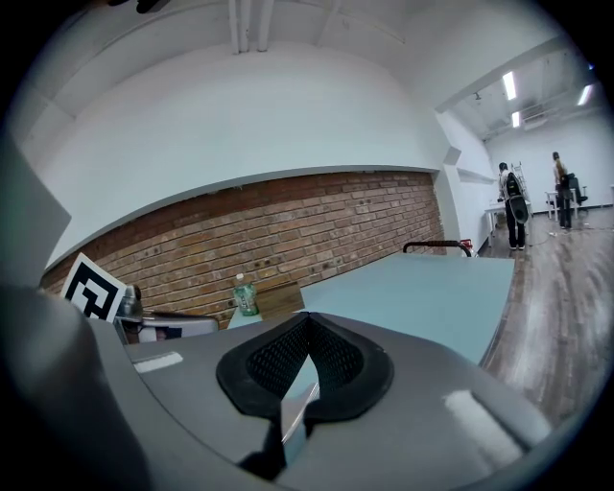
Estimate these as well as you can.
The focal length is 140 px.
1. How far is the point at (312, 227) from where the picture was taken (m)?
0.869 m
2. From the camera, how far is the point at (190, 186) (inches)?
22.2 in
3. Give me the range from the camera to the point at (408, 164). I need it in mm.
950 mm
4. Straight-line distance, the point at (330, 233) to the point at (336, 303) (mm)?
457 mm
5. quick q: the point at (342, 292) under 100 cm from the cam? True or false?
true
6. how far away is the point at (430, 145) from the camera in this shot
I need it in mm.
1079 mm
